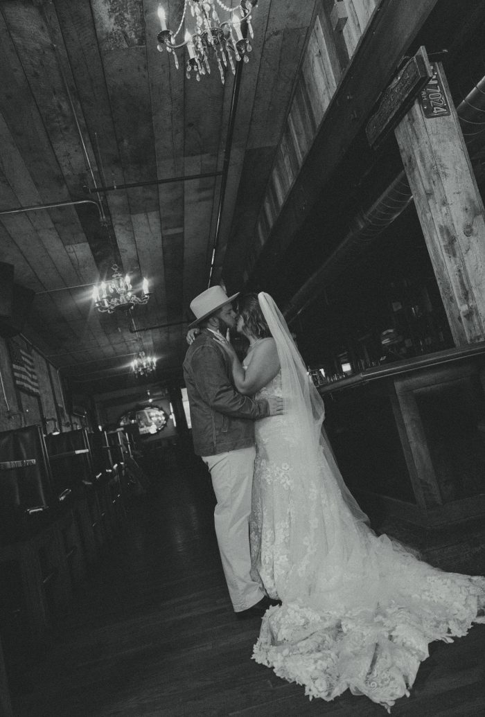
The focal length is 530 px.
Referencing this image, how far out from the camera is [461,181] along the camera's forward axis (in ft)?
9.11

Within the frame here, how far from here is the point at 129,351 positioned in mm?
12594

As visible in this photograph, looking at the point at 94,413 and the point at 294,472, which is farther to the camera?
the point at 94,413

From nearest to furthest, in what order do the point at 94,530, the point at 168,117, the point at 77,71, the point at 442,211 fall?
1. the point at 442,211
2. the point at 77,71
3. the point at 168,117
4. the point at 94,530

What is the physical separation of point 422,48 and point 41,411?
27.8 feet

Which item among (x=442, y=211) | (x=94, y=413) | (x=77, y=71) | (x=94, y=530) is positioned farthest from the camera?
(x=94, y=413)

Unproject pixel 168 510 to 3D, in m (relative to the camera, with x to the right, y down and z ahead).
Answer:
(-1.03, 2.11, 7.31)

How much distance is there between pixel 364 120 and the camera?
3.25m

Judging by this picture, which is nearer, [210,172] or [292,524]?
[292,524]

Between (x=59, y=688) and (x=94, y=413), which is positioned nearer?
(x=59, y=688)

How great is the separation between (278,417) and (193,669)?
1220 mm

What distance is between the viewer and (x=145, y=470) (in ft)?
45.7

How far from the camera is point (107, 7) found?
3.18 metres

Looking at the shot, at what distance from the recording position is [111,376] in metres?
15.6

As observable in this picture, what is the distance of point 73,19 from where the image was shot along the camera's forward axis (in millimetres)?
3201

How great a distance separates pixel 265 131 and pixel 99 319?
5.46 m

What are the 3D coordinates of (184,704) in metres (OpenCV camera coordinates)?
(-0.21, 1.27, 1.93)

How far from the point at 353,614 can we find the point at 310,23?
3.63 meters

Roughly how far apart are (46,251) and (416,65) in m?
4.63

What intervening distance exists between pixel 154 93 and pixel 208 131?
69 cm

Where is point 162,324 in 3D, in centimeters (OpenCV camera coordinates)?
(-162, -69, 1065)

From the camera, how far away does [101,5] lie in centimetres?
316

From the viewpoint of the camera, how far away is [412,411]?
2639mm
